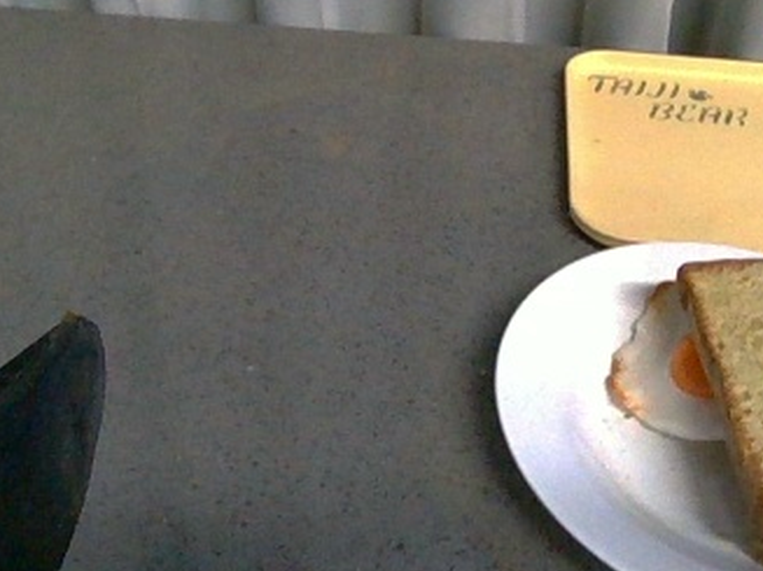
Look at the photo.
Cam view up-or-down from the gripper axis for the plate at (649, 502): down
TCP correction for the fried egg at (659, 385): right 10.7 cm and down 21.1 cm
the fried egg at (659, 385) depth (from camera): 39.3 cm
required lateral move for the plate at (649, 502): right
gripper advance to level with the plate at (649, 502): 16.5 cm
